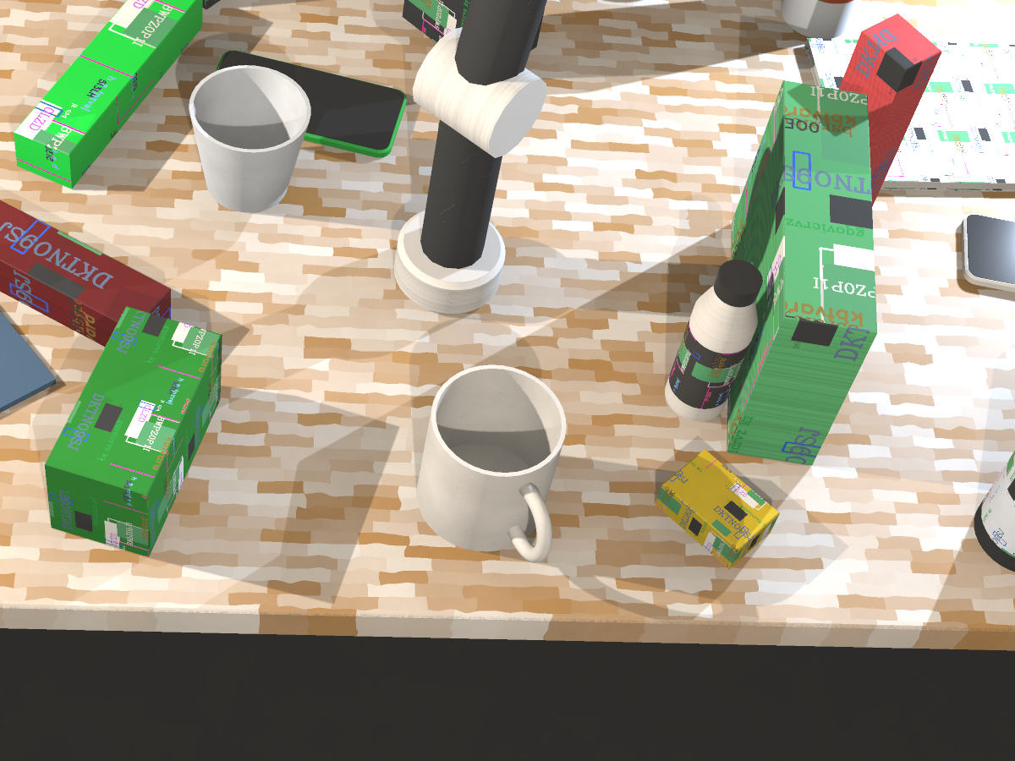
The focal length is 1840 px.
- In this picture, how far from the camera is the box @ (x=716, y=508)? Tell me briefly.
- That's 1.23 m.
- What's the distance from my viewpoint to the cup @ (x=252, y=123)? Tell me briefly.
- Around 1.37 m.
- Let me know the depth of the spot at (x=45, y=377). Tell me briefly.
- Its depth is about 1.24 m.
